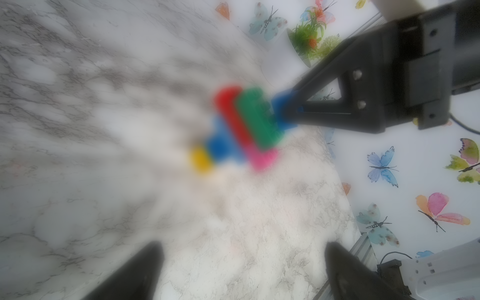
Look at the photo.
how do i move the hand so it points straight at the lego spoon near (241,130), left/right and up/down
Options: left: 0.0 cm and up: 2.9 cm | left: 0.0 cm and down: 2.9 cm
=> left: 0.0 cm and up: 2.9 cm
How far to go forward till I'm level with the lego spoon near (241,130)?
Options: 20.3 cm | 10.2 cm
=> 10.2 cm
